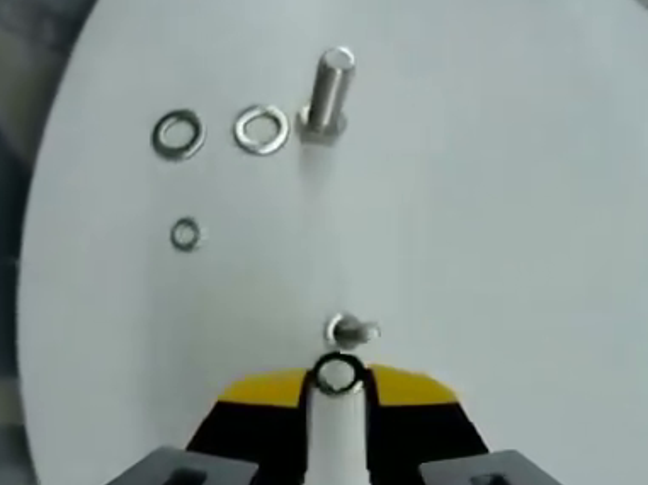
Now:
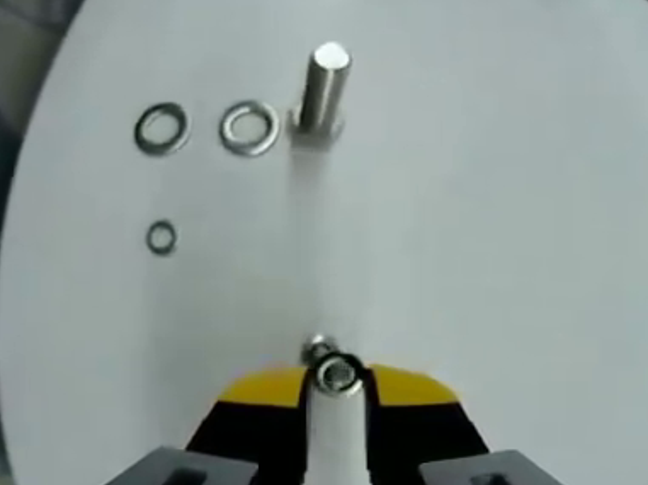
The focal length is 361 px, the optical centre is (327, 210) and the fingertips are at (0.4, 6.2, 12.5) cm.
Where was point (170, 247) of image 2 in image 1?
[193, 244]
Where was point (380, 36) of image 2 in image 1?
[372, 41]
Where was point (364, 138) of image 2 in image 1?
[367, 137]
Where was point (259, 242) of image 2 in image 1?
[276, 236]
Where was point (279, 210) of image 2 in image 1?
[291, 208]
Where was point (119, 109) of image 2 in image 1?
[135, 117]
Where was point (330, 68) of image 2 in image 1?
[339, 69]
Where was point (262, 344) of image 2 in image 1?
[274, 342]
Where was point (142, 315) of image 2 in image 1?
[167, 312]
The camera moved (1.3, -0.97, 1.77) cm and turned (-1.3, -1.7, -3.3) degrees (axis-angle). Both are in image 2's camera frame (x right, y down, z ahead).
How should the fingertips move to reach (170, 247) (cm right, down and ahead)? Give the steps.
In image 1: (193, 244)
Lens distortion: too large to triangulate
Estimated depth ≈ 18.1 cm
Right of the camera ≈ -8.5 cm
Down from the camera ≈ 2.0 cm
From the fingertips = (right, down, depth) - fingertips = (-8.5, 2.0, 18.1) - (0.4, 6.2, 12.5) = (-8.9, -4.2, 5.6) cm
Between the fingers? no
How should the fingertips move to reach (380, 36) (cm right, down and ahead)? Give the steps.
In image 1: (372, 41)
Lens distortion: large, but it has little effect on this depth
Corrected for the turn = (372, 41) rotated by (1.3, 1.7, 3.3) degrees = (394, 33)
Shift in x = 394 - 380 = 14 px
Pixels from centre = 394 - 327 = 67 px
Depth = (focal length × move right - pixels from centre × move ahead) / shift = (361 × 1.3 - 67 × 1.77) / 14 = (469.3 - 118.59) / 14 = 350.71 / 14 = 25.1 cm
Right of the camera ≈ 4.0 cm
Down from the camera ≈ -13.3 cm
From the fingertips = (right, down, depth) - fingertips = (4.0, -13.3, 25.1) - (0.4, 6.2, 12.5) = (3.6, -19.5, 12.6) cm
Between the fingers? no
